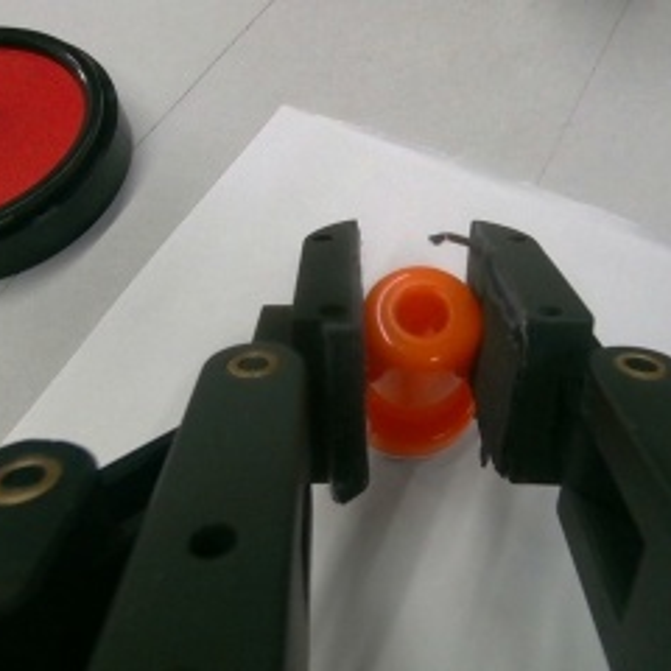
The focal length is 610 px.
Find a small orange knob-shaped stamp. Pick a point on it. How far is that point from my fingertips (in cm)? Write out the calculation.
Where the fingertips would meet: pixel (398, 309), depth ≈ 10.8 cm
Small orange knob-shaped stamp: pixel (423, 322), depth ≈ 9.9 cm
Ahead = object depth - fingertip depth = 9.9 - 10.8 = -0.9 cm
Right of the fingertips ≈ 0.4 cm
Down from the fingertips ≈ 0.3 cm
Total distance = √(ahead² + right² + down²) = √((-0.9)² + 0.4² + 0.3²) = 1.0 cm
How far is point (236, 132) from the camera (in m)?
0.150
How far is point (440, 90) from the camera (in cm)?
15.7
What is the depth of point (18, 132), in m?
0.134
